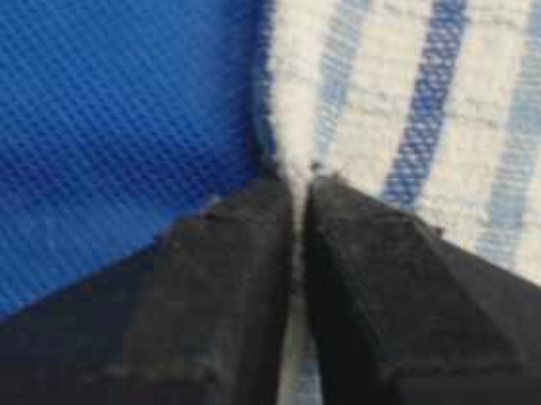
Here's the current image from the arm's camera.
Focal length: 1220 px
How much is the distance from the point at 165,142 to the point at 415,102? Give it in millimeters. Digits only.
36
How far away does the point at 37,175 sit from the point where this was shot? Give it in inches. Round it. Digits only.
6
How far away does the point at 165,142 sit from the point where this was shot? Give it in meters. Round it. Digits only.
0.16
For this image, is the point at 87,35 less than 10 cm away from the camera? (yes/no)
No
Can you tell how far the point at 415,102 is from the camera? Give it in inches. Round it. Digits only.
7
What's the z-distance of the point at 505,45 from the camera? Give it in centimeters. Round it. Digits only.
17
